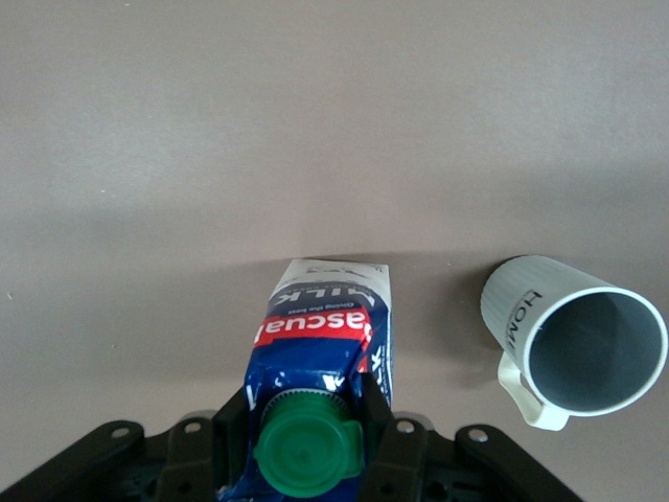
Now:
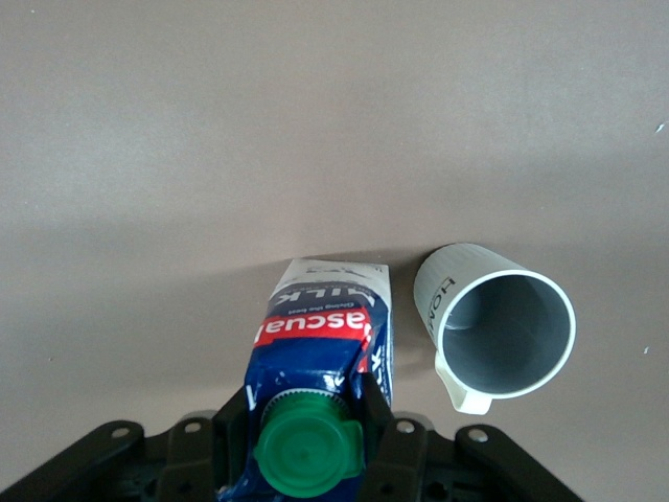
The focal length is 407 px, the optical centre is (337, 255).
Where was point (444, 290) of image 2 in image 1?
[529, 303]
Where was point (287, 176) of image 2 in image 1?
[364, 179]
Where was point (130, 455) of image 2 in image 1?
on the gripper
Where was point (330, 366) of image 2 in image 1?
moved
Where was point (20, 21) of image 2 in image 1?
[117, 19]
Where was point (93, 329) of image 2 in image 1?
[159, 321]
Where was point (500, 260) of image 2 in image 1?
[585, 276]
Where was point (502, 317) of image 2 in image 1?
[573, 332]
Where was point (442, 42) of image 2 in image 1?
[530, 52]
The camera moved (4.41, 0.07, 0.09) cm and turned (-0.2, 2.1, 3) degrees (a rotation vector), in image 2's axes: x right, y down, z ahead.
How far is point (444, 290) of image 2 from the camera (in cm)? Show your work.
In image 1: (529, 303)
Lens distortion: small
Without the rotation = (529, 303) rotated by (0.2, -2.1, -3) degrees = (513, 291)
Parallax in x = 513 - 444 = 69 px
Pixels from centre = 513 - 337 = 176 px
Depth = (focal length * move right - pixels from centre * move ahead) / parallax = (407 * 4.41 - 176 * 0.09) / 69 = (1794.87 - 15.84) / 69 = 1779.03 / 69 = 25.8 cm
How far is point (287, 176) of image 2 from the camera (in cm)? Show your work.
In image 1: (364, 179)
Lens distortion: small
Without the rotation = (364, 179) rotated by (0.2, -2.1, -3) degrees = (345, 177)
Parallax in x = 345 - 287 = 58 px
Pixels from centre = 345 - 337 = 8 px
Depth = (focal length * move right - pixels from centre * move ahead) / parallax = (407 * 4.41 - 8 * 0.09) / 58 = (1794.87 - 0.72) / 58 = 1794.15 / 58 = 30.9 cm
